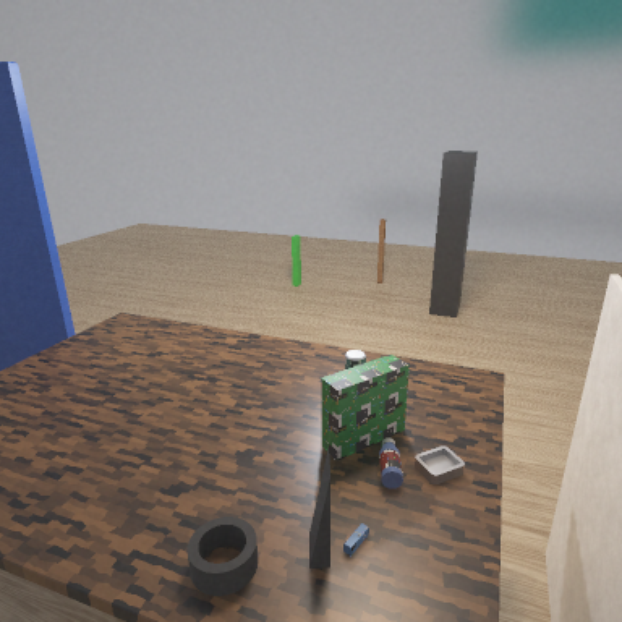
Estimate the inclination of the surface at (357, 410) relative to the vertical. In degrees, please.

0 deg

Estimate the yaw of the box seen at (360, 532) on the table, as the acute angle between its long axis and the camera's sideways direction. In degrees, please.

52 deg

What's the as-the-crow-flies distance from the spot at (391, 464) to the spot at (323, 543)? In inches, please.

9.6 inches

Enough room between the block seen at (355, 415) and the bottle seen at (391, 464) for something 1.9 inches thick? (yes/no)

No

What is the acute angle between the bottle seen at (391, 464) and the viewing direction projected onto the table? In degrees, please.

5 deg

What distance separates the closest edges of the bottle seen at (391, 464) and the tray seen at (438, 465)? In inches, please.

1.3 inches

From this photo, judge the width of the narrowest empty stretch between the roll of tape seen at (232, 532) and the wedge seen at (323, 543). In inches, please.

3.3 inches

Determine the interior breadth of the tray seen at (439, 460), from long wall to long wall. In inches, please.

2.1 inches

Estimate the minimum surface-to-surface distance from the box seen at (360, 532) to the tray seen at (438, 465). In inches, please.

7.4 inches

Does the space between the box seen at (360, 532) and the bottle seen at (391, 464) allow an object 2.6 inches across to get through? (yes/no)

Yes

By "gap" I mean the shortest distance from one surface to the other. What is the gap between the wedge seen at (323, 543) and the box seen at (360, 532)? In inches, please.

0.9 inches

